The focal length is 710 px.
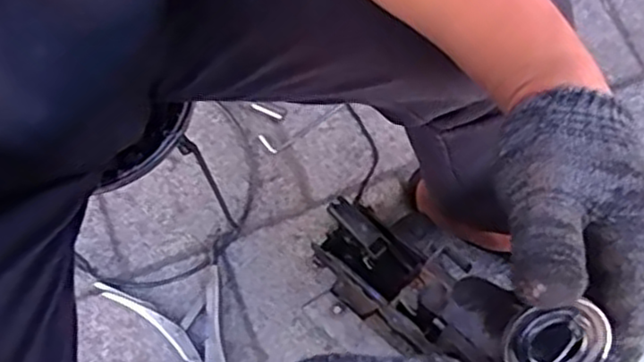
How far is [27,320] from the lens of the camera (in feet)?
1.521

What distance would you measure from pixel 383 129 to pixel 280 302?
0.268 metres

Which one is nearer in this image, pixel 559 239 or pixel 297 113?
pixel 559 239

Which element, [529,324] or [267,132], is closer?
[529,324]

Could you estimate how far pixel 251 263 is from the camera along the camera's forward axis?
898mm

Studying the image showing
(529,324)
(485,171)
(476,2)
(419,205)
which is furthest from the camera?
(419,205)

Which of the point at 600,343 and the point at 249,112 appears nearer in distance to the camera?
the point at 600,343

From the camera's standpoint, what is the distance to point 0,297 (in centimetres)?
46.0

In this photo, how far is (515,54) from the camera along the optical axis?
0.363m

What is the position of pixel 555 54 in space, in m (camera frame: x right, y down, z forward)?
(0.117, -0.063, 0.352)

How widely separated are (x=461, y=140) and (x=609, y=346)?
280 mm

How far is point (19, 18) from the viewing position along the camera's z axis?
0.338m

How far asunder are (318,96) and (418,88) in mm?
97

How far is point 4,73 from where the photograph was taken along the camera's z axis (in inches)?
13.63

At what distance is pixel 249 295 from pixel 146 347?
139mm

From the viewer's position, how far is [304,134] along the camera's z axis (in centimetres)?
95.3

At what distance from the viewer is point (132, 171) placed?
661 mm

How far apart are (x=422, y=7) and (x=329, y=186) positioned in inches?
21.68

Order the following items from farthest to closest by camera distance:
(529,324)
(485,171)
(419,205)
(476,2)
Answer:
(419,205) > (485,171) > (476,2) > (529,324)

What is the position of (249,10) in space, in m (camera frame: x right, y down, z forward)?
(-0.050, -0.117, 0.499)

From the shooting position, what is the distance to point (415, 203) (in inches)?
35.73

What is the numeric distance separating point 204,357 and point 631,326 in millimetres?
643

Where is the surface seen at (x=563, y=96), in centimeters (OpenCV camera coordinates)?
(11.4, -4.0, 33.2)
